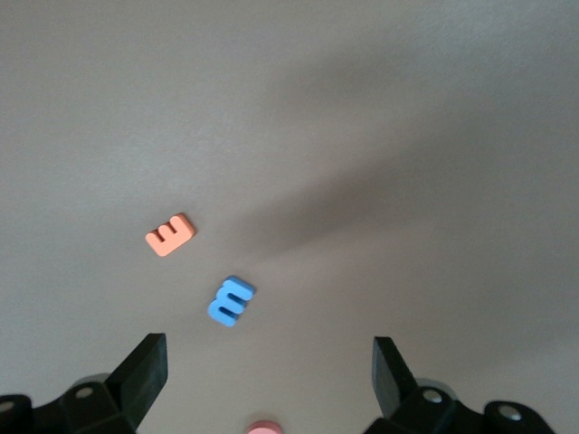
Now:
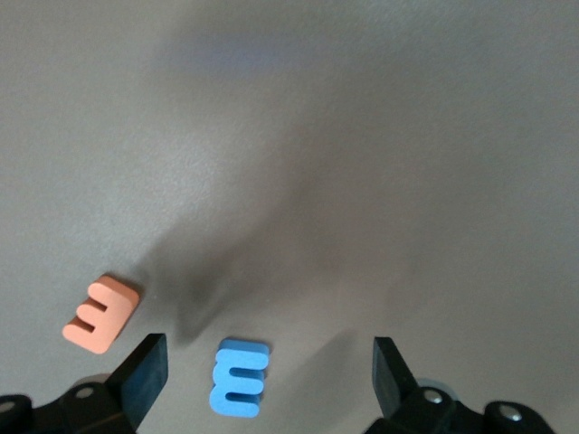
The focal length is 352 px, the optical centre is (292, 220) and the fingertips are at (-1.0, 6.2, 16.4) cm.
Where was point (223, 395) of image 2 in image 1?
[217, 306]
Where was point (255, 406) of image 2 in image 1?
[233, 320]
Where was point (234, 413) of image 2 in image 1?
[219, 320]
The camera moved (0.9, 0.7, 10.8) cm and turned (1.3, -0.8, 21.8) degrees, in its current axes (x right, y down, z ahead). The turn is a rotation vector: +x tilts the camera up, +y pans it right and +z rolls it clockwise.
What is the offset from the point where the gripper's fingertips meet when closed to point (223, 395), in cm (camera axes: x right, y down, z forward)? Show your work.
In image 1: (217, 306)
Lens distortion: small
Without the rotation = (217, 306) rotated by (-1.3, 0.8, -21.8) degrees = (260, 335)
Shift in y = 335 - 395 = -60 px
Pixels from centre = 335 - 220 = 115 px
Depth = (focal length × move down - pixels from centre × move ahead) / shift = (352 × 0.7 - 115 × 10.8) / (-60) = (246.4 - 1242) / (-60) = -995.6 / (-60) = 16.6 cm
Right of the camera = (x - centre x) × depth / focal length = (223 - 292) × 16.6 / 352 = -3.3 cm
Down from the camera = (y - centre y) × depth / focal length = (395 - 220) × 16.6 / 352 = 8.3 cm
Offset = (right, down, depth) - fingertips = (-3.3, 8.3, 16.6) - (-1.0, 6.2, 16.4) = (-2.3, 2.1, 0.2) cm
Between the fingers? no
